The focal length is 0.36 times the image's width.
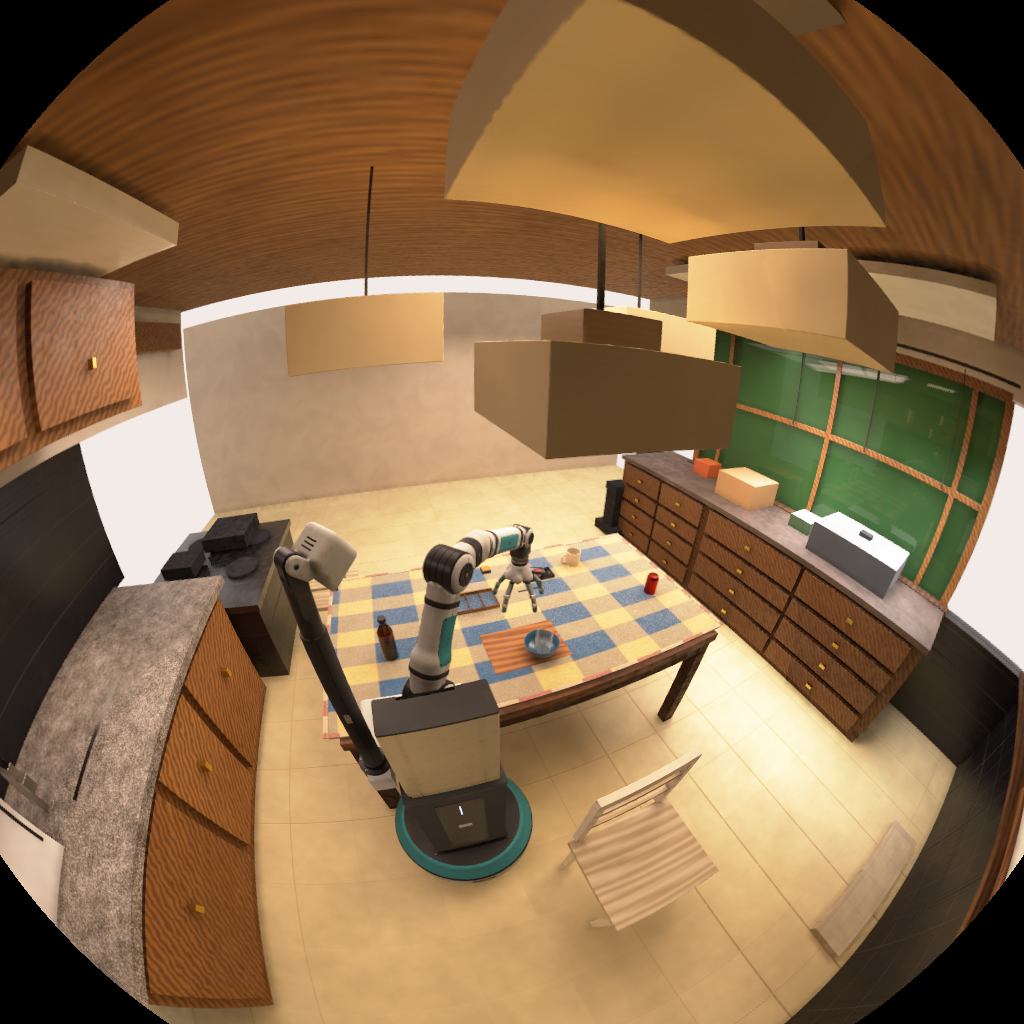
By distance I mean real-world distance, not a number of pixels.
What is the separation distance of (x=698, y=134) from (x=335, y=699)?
91.4cm

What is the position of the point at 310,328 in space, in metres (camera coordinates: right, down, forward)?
(-0.536, -0.488, 0.804)

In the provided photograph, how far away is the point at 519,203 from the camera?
32.0cm

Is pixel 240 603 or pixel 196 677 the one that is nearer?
pixel 196 677

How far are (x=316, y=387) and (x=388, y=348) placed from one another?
13.512ft

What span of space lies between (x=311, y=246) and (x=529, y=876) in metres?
3.55

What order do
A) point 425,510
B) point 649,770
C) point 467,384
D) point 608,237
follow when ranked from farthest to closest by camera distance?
point 467,384 > point 425,510 > point 608,237 > point 649,770

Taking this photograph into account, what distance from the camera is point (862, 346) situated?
1.066 ft

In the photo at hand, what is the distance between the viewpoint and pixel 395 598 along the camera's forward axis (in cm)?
179.1

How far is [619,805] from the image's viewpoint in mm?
868

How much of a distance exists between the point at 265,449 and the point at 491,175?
5.22 metres

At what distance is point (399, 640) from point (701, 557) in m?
2.47

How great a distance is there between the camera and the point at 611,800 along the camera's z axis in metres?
0.79

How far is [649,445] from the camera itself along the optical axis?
17.53 inches

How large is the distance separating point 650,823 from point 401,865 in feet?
3.69

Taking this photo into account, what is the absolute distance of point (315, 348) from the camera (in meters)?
0.83

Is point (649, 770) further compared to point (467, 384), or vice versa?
point (467, 384)

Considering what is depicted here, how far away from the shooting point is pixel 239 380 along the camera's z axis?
372.7cm

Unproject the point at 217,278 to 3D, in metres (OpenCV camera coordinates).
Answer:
(-2.099, -1.664, 1.676)

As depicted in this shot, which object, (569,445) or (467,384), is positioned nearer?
(569,445)

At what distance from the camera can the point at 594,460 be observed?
6114 millimetres

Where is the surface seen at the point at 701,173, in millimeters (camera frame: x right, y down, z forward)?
(159, -284, 189)

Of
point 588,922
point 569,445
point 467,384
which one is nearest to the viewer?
point 569,445
